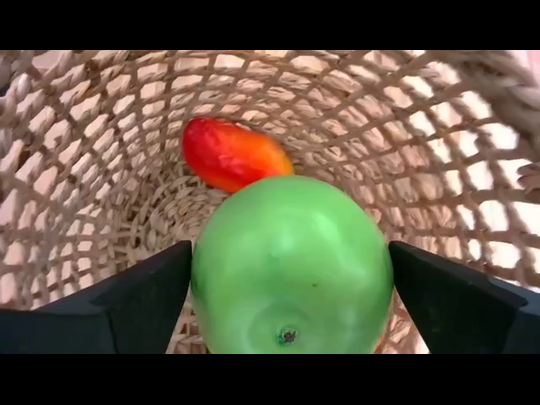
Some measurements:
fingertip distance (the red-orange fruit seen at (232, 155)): 15.2 centimetres
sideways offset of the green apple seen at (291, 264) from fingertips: left by 0.3 centimetres
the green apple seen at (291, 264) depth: 8.2 centimetres
